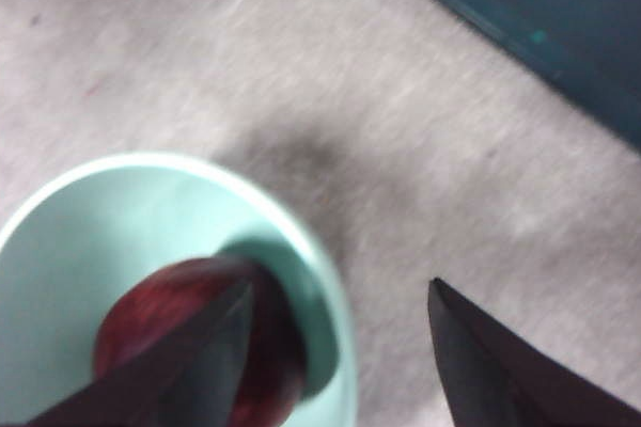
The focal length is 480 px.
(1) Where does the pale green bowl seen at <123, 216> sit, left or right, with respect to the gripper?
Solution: left
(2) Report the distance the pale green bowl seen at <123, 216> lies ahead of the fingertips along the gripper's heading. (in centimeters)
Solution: 4.0
